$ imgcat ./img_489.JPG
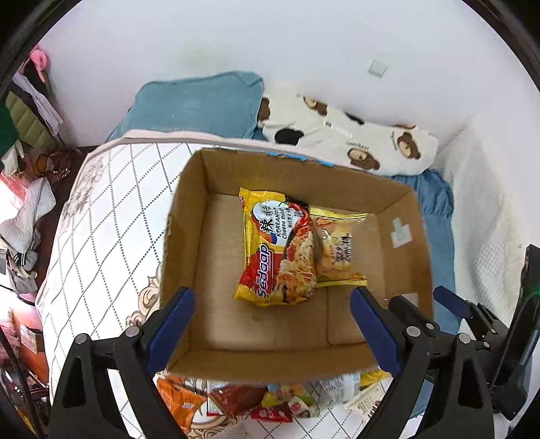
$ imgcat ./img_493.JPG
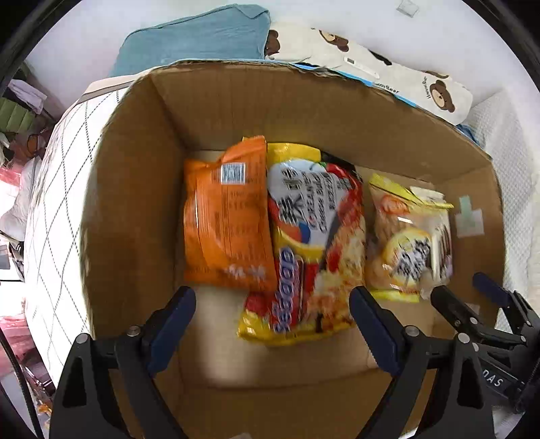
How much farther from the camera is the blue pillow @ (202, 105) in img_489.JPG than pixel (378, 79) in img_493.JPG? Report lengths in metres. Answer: 0.218 metres.
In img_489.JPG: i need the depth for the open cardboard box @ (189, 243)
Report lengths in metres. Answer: Approx. 0.284 metres.
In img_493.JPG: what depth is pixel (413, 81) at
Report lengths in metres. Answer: Approx. 0.606 metres.
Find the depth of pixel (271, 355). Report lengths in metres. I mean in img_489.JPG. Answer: Approx. 0.267 metres.
